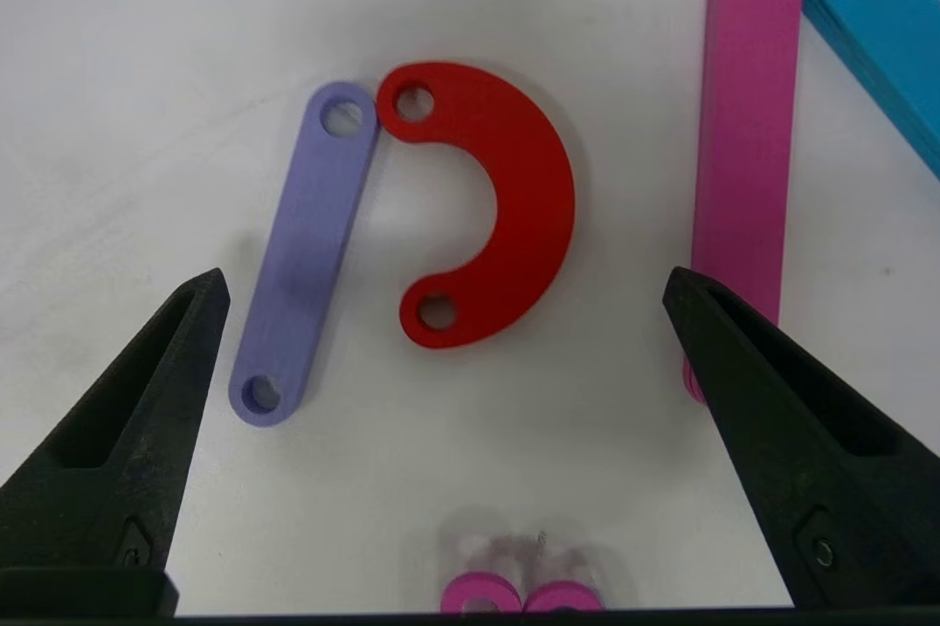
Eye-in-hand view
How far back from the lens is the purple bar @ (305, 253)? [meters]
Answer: The depth is 0.139 meters.
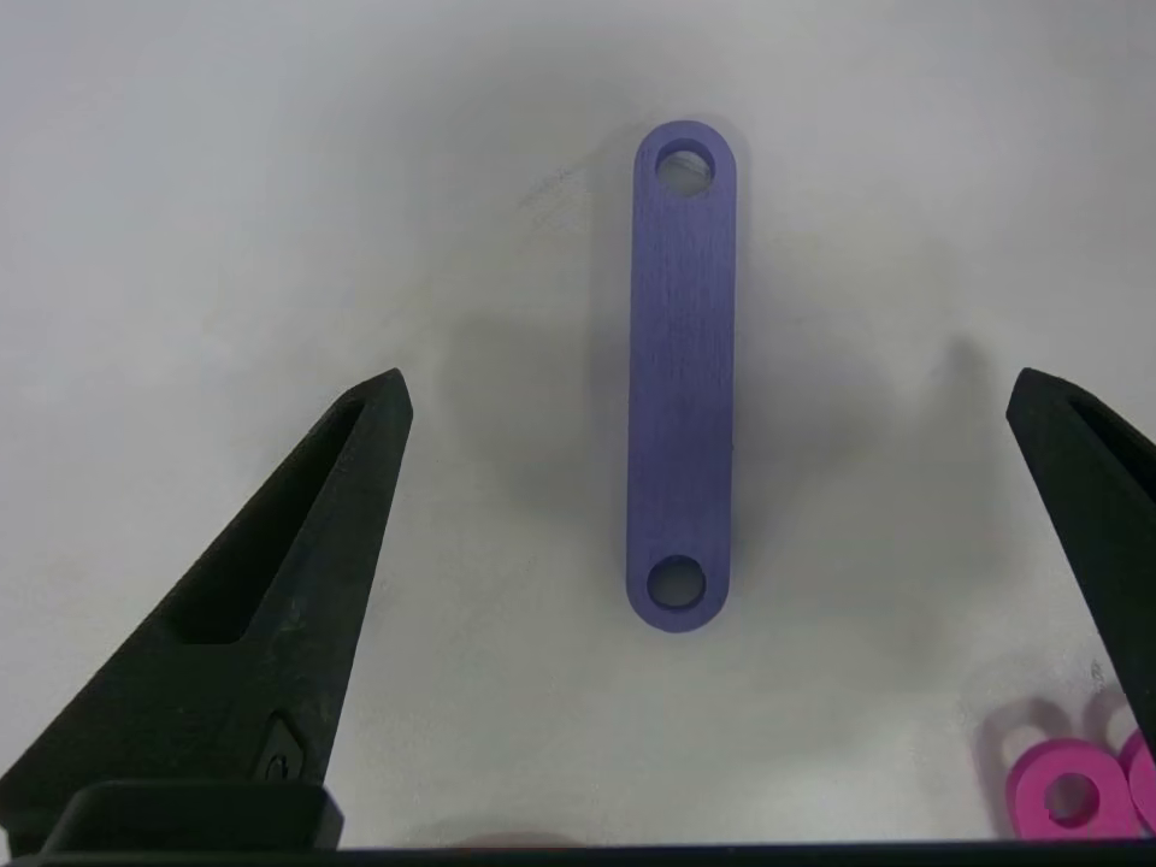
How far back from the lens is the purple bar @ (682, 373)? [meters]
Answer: The depth is 0.133 meters.
